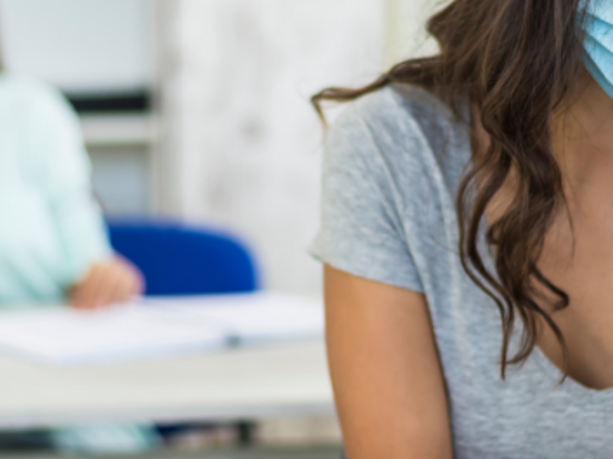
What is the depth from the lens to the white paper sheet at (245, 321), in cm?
218.9
